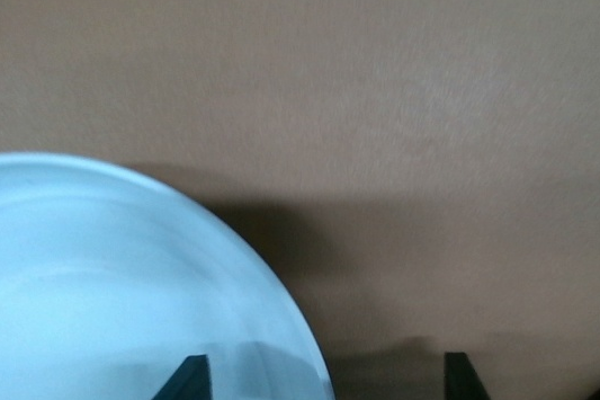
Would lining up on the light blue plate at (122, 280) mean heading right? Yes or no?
No.

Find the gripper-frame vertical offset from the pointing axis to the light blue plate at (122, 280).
Up by 3.3 cm.

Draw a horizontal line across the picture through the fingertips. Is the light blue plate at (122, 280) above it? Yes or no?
Yes.

